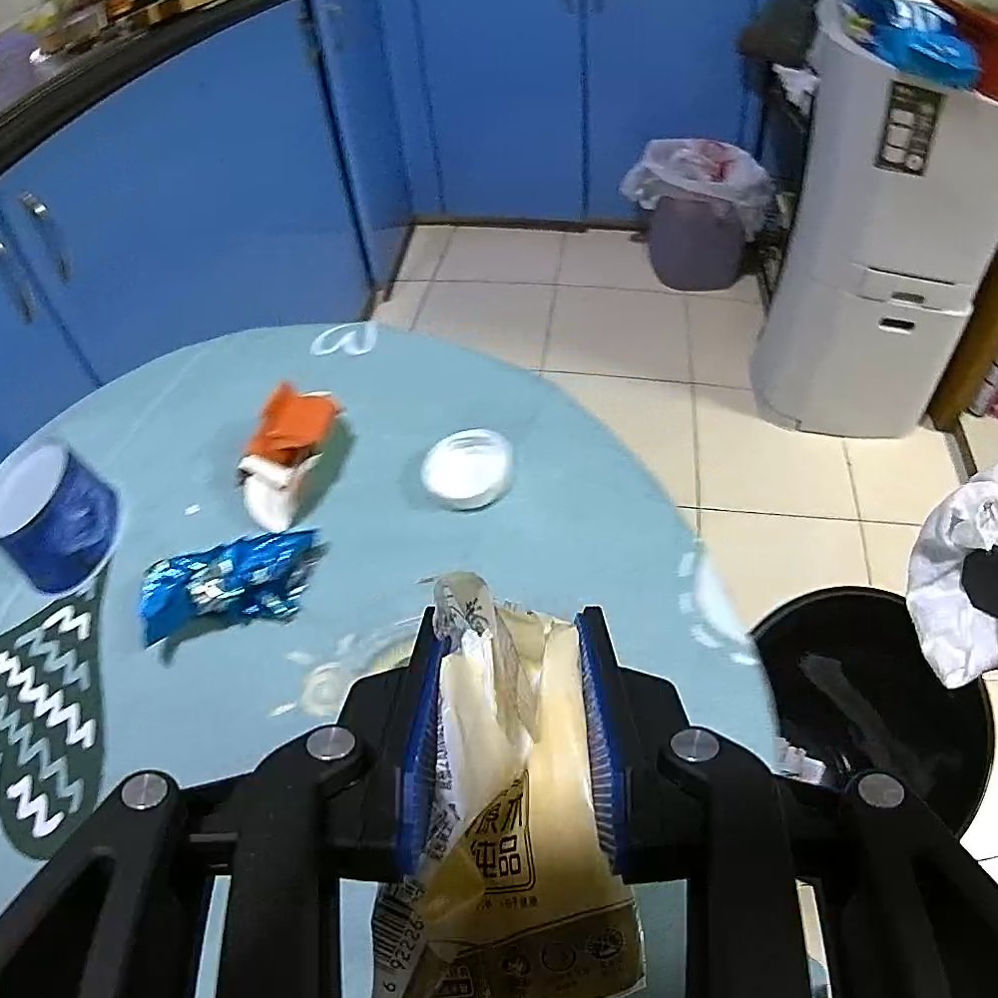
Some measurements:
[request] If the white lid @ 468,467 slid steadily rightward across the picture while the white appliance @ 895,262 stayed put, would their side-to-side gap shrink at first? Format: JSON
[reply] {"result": "yes"}
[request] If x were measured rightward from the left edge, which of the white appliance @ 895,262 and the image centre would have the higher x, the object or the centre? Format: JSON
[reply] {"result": "the object"}
